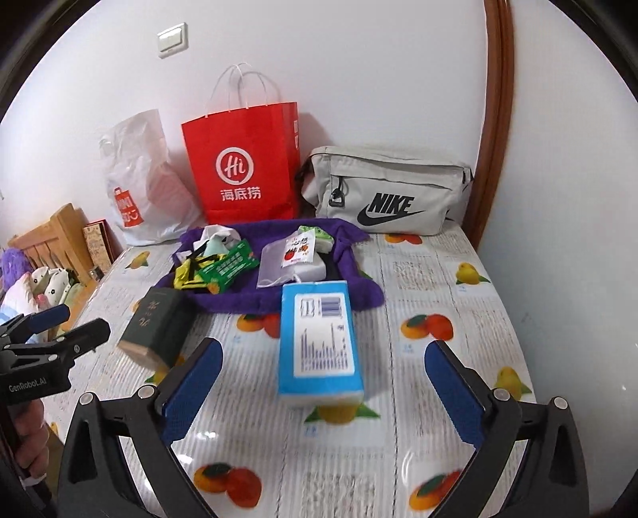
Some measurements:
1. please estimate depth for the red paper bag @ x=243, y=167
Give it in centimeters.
45.3
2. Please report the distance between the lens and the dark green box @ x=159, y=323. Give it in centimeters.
28.2
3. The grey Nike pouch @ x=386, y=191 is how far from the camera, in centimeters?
46.0
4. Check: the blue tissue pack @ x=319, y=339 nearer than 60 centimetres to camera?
Yep
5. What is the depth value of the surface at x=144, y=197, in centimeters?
40.6
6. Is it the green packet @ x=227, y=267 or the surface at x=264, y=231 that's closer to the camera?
green packet @ x=227, y=267
